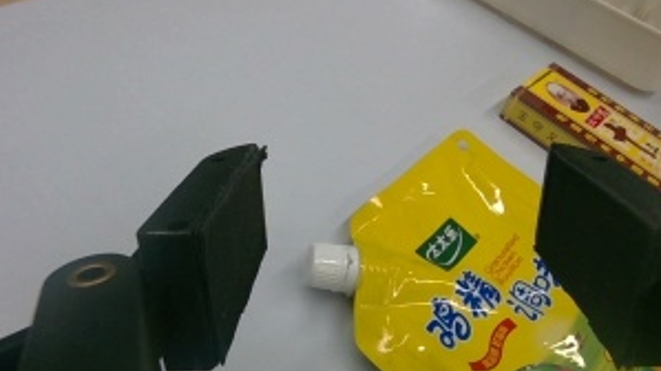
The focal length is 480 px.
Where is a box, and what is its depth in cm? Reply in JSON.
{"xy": [560, 111], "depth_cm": 30.8}
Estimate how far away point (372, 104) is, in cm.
31.2
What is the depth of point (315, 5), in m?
0.374
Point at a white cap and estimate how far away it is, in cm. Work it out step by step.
Location: (337, 259)
Edge pixels: (310, 266), (358, 271)
Span in pixels = √((358 - 310)² + (271 - 266)²) = 48 px
Real span ≈ 2.1 cm
Distance = focal length · real span / span in pixels = 480 · 2.1 / 48 = 21.0 cm
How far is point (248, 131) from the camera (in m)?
0.275
